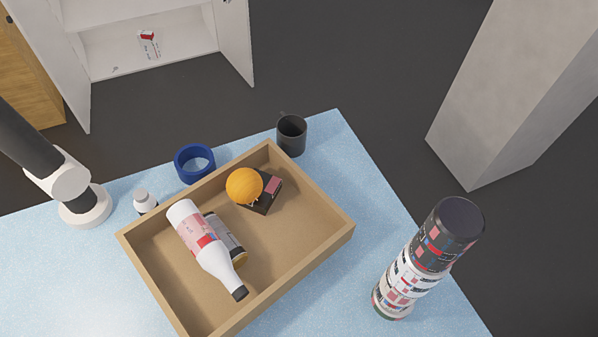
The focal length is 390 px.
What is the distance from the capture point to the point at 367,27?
2503 millimetres

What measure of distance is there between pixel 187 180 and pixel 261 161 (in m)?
0.184

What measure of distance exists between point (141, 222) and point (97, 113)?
1.452 metres

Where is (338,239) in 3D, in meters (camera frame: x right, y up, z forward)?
(0.081, -0.145, 0.803)

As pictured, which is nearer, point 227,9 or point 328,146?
point 328,146

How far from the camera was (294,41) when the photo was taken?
7.854ft

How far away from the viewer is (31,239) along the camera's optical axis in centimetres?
85.3

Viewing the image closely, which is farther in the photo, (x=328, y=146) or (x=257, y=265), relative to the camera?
(x=328, y=146)

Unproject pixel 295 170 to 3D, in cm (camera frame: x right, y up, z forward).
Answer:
(-0.8, -0.4, 89.4)

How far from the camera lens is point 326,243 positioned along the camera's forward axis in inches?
31.36

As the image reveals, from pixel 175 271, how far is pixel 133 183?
257 millimetres

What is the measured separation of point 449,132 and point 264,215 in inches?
48.18

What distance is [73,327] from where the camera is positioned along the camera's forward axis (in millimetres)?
756

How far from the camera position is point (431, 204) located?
1788mm

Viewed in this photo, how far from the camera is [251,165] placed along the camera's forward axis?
95.0 cm

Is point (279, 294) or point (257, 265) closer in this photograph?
point (279, 294)

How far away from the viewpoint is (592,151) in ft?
6.586
